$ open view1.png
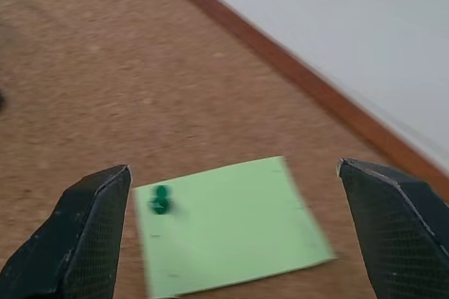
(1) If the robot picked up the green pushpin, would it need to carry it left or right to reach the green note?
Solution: Right
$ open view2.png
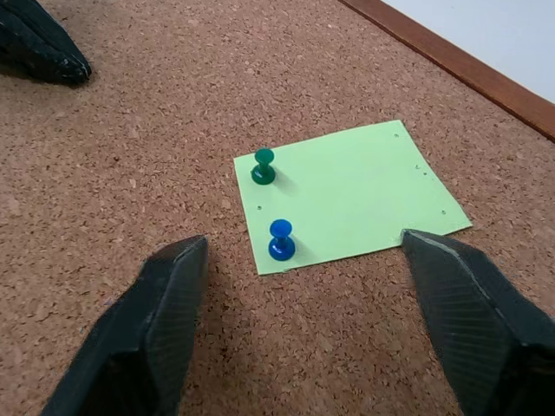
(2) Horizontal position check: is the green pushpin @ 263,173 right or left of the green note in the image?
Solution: Left
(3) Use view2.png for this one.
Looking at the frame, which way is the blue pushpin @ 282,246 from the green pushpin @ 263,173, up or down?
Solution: Down
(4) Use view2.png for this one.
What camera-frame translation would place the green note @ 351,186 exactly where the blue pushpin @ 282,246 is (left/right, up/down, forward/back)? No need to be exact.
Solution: 25mm left / 20mm down / 16mm back
